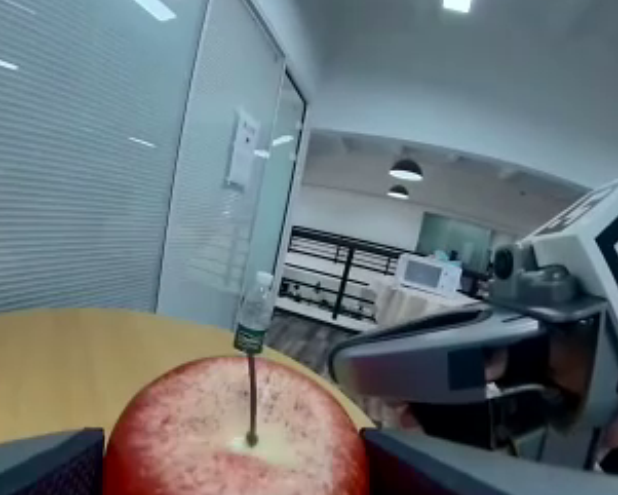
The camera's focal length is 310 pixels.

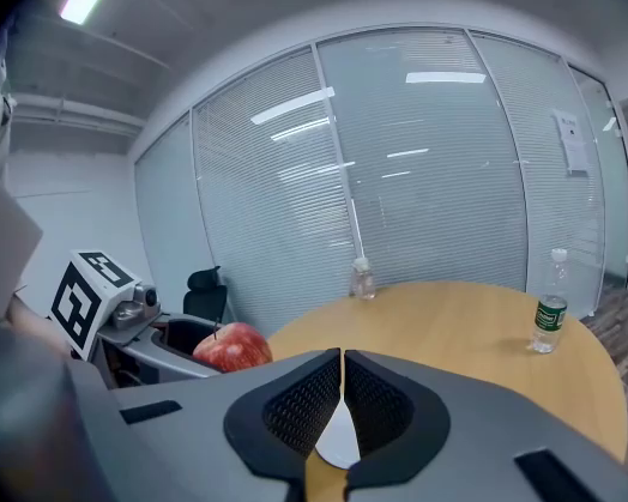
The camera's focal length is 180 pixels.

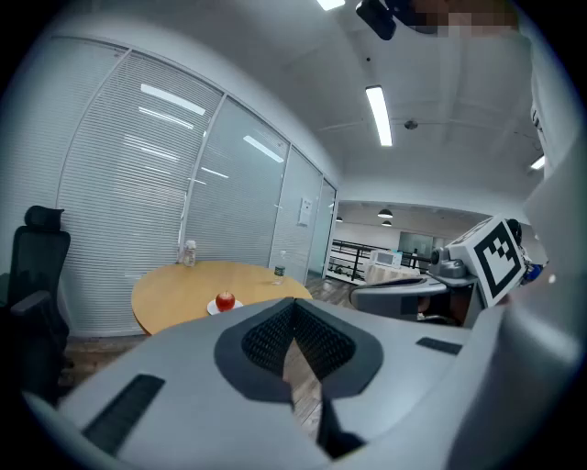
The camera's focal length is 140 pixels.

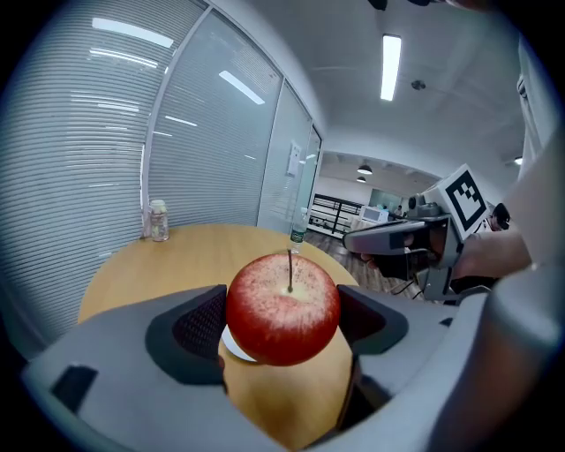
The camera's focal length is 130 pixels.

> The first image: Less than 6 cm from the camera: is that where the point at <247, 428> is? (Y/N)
N
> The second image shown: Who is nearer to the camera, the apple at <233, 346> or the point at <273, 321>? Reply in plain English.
Going with the apple at <233, 346>.
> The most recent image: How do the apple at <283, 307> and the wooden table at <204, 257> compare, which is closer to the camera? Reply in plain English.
Pretty sure it's the apple.
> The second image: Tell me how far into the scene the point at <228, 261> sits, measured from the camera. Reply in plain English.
It's about 125.3 cm away.
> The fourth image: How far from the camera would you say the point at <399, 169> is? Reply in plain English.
Roughly 360.0 cm.
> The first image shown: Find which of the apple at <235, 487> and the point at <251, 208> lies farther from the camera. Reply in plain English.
Probably the point at <251, 208>.
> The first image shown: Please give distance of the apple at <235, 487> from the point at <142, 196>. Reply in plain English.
They're about 126.3 cm apart.
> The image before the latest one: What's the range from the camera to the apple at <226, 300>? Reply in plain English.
About 46.4 cm from the camera.
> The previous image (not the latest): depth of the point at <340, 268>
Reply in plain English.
Its depth is about 374.1 cm.
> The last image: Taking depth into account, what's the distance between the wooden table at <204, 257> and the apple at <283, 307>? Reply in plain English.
Estimated: 49.8 cm.
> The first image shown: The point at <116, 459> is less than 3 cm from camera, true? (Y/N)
N
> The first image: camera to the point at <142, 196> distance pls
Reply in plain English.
Close to 111.6 cm.
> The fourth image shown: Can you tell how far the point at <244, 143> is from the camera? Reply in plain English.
Close to 100.2 cm.
